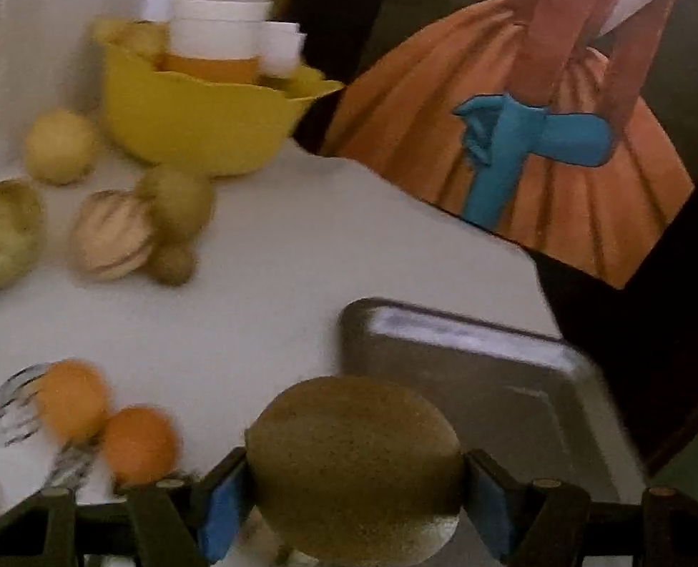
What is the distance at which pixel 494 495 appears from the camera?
10.9 cm

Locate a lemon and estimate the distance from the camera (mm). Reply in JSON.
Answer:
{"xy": [60, 147], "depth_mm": 324}

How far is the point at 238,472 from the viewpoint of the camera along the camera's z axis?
0.125m

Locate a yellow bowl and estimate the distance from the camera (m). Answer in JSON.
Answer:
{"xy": [202, 114], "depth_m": 0.363}

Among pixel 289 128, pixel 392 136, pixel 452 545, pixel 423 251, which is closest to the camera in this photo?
pixel 452 545

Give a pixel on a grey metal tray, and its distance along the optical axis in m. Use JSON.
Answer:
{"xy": [496, 378], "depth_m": 0.349}

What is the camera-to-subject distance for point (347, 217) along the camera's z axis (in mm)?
471

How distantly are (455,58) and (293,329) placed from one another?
0.551 metres

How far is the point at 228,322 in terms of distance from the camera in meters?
0.304

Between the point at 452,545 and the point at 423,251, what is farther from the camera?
the point at 423,251

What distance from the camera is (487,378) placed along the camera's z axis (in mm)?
346

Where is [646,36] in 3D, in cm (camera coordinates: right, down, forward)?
(44.2, -38.4, 64.5)

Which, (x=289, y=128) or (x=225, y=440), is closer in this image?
(x=225, y=440)

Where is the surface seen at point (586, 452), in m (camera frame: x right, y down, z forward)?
(0.157, 0.109, 0.313)

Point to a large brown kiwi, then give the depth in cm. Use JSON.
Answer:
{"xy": [354, 465], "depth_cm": 12.4}

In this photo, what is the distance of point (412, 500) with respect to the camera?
12.3 centimetres

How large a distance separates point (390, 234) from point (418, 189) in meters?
0.368

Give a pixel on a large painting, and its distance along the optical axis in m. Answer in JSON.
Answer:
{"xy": [553, 86], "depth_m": 0.710}

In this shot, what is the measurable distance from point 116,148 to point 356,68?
0.418 metres

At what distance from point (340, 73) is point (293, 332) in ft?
1.737

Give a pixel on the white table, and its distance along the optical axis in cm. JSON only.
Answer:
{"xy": [282, 251], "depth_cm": 38.9}

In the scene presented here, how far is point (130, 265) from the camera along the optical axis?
0.928ft

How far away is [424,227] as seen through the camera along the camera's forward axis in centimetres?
52.1
